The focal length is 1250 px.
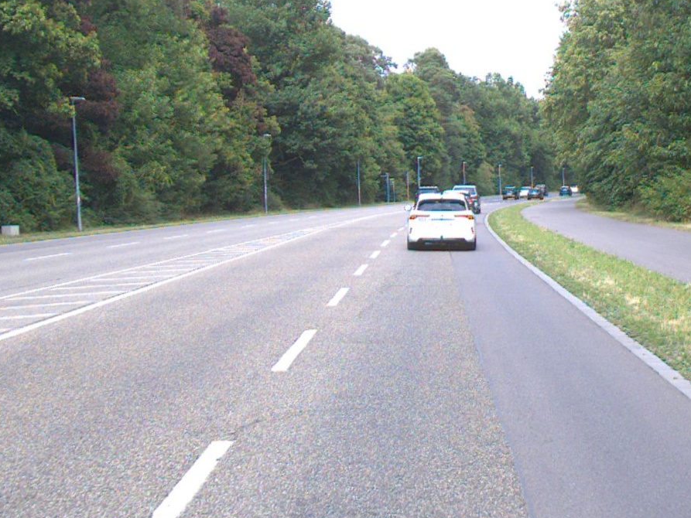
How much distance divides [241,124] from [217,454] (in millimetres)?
71053

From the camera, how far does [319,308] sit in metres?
16.1

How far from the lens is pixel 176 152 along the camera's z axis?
227 feet

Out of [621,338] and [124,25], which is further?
[124,25]

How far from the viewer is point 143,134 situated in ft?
211

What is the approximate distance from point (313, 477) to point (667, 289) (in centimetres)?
1160

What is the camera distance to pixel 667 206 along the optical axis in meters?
45.1

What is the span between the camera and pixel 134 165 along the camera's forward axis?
66.5 m

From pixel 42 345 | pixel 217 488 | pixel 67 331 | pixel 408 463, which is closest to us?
pixel 217 488

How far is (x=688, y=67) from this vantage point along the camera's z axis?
1715 inches

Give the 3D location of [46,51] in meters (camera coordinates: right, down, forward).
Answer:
(-11.42, -7.63, 48.99)

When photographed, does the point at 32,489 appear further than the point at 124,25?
No

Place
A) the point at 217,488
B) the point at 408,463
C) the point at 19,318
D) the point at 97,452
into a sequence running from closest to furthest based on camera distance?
the point at 217,488 < the point at 408,463 < the point at 97,452 < the point at 19,318

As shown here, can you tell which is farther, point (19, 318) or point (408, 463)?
point (19, 318)

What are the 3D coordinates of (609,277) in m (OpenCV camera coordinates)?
(4.31, 0.30, 20.20)

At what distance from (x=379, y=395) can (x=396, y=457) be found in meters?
2.15

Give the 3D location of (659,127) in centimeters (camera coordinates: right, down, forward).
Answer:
(1185, -474, 4624)

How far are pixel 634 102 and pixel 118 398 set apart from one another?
43918 mm

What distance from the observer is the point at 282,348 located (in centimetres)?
1211

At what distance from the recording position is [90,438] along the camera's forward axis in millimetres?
7981

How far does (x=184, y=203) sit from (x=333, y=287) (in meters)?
53.9

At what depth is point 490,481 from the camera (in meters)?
6.60

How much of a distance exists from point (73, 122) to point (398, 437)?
4785cm
